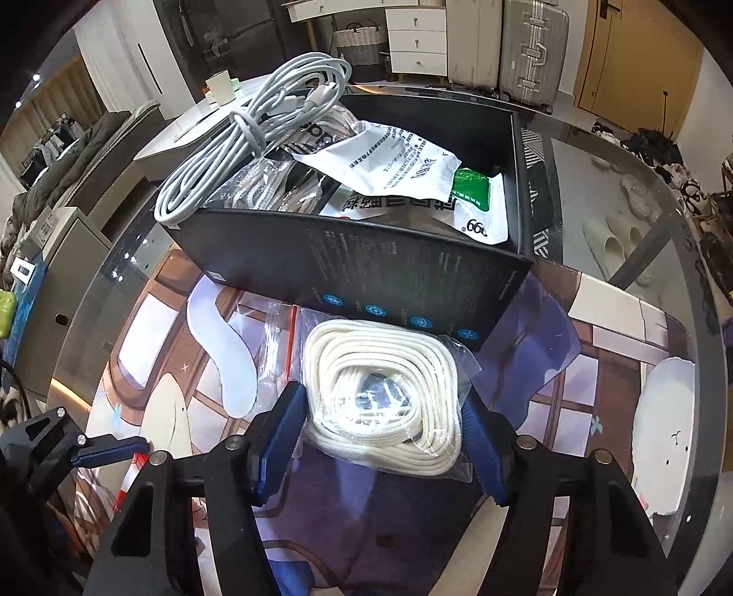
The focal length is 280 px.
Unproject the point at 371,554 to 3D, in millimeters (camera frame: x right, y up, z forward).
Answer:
(-4, -109, 95)

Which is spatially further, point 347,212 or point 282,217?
point 347,212

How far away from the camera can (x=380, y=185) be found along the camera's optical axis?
0.11 meters

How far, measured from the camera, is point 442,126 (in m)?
0.14

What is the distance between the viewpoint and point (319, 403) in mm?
113

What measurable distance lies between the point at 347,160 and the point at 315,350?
8.6cm

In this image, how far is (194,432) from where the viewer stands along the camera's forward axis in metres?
0.13

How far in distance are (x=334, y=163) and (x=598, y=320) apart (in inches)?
6.55

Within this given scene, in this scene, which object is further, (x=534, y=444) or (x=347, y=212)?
(x=347, y=212)

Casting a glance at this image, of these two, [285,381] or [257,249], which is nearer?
[257,249]

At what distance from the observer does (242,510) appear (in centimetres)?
4.9

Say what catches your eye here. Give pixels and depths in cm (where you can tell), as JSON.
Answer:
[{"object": "glass table", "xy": [642, 183]}, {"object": "black box", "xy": [366, 271], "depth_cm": 9.7}]

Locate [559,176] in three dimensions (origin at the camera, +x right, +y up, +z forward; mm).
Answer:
(680, 537, 809)

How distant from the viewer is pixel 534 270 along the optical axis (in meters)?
0.15

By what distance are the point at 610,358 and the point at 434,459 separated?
0.12 meters

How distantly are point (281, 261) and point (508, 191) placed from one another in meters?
0.10

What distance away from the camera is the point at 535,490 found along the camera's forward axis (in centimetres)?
5.4

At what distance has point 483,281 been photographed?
0.268 ft
